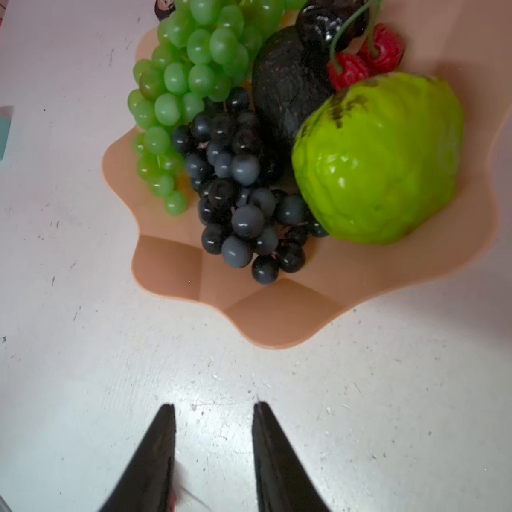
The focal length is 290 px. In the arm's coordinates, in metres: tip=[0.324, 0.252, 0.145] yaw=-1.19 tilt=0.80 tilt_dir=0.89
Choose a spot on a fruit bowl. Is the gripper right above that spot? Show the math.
Fruit bowl: pixel (263, 319)
Where the gripper would land: (290, 363)
Offset right in the image ~ -0.002 m
Offset up in the image ~ 0.030 m
Image right, in the arm's axes = (cos(yaw), sin(yaw)) = (cos(-1.19), sin(-1.19)) = (0.372, -0.928)
Image up, in the arm's axes = (-sin(yaw), cos(yaw)) = (0.928, 0.372)
Move = offset right * image right + offset up * image up = -0.002 * (0.372, -0.928) + 0.030 * (0.928, 0.372) = (0.027, 0.013) m
Goal = tip + move = (0.324, 0.252) + (0.027, 0.013) = (0.351, 0.265) m
Distance to move = sqrt(0.027**2 + 0.013**2) = 0.030 m
Lined up (within 0.02 m)? 0.030 >= 0.02, so no
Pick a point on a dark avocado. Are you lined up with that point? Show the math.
Dark avocado: pixel (285, 88)
Where the gripper would land: (290, 363)
Offset right in the image ~ 0.019 m
Offset up in the image ~ 0.160 m
Image right, in the arm's axes = (cos(yaw), sin(yaw)) = (cos(-1.19), sin(-1.19)) = (0.372, -0.928)
Image up, in the arm's axes = (-sin(yaw), cos(yaw)) = (0.928, 0.372)
Move = offset right * image right + offset up * image up = 0.019 * (0.372, -0.928) + 0.160 * (0.928, 0.372) = (0.156, 0.042) m
Goal = tip + move = (0.324, 0.252) + (0.156, 0.042) = (0.480, 0.294) m
Distance to move = sqrt(0.156**2 + 0.042**2) = 0.162 m
Lined up (within 0.02 m)? 0.162 >= 0.02, so no
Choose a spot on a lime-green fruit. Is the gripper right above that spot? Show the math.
Lime-green fruit: pixel (378, 163)
Where the gripper would land: (290, 363)
Offset right in the image ~ 0.060 m
Offset up in the image ~ 0.088 m
Image right, in the arm's axes = (cos(yaw), sin(yaw)) = (cos(-1.19), sin(-1.19)) = (0.372, -0.928)
Image up, in the arm's axes = (-sin(yaw), cos(yaw)) = (0.928, 0.372)
Move = offset right * image right + offset up * image up = 0.060 * (0.372, -0.928) + 0.088 * (0.928, 0.372) = (0.104, -0.023) m
Goal = tip + move = (0.324, 0.252) + (0.104, -0.023) = (0.428, 0.229) m
Distance to move = sqrt(0.104**2 + (-0.023)**2) = 0.107 m
Lined up (within 0.02 m)? 0.107 >= 0.02, so no
